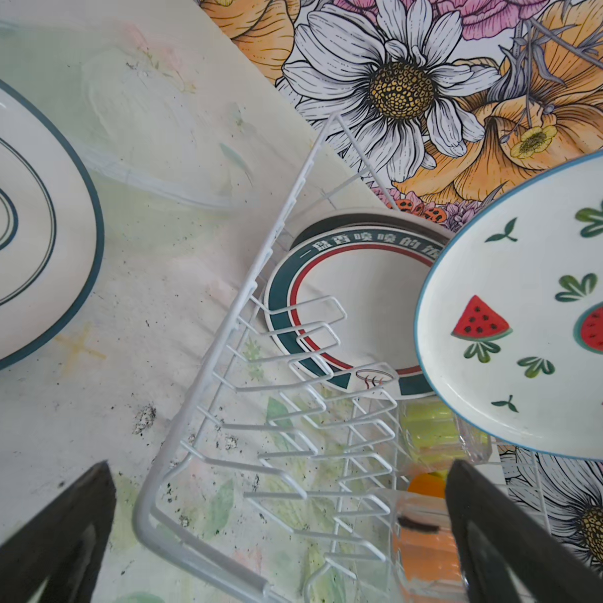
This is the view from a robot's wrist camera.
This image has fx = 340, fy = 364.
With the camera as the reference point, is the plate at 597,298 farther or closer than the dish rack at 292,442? closer
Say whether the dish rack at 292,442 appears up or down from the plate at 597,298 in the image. down
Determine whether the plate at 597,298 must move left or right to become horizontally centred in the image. left
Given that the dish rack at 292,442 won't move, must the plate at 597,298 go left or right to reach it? left
